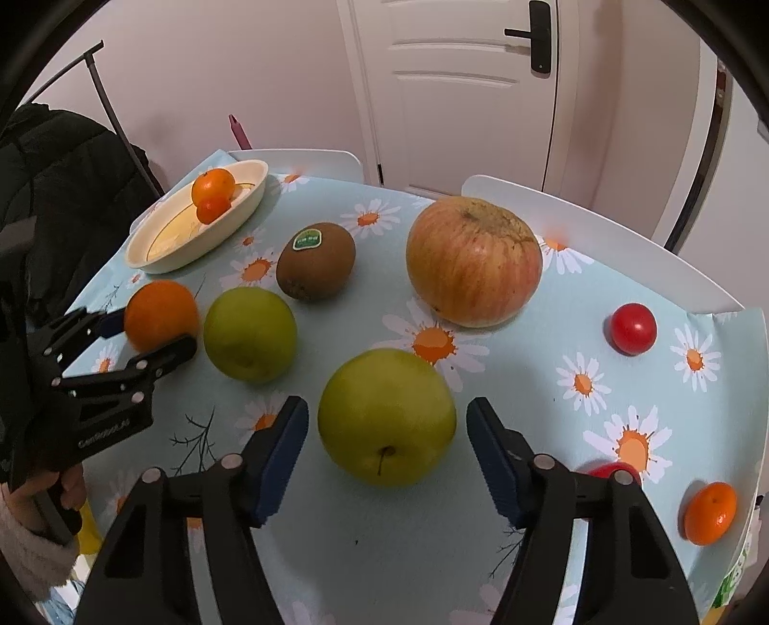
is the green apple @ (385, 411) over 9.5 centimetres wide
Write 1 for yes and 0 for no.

0

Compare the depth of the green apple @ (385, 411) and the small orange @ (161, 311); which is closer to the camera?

That would be the green apple.

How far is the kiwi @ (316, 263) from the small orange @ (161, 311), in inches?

4.3 inches

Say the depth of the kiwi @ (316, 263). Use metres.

Somewhere near 0.163 metres.

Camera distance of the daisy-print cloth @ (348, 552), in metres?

Estimated at 0.102 metres.

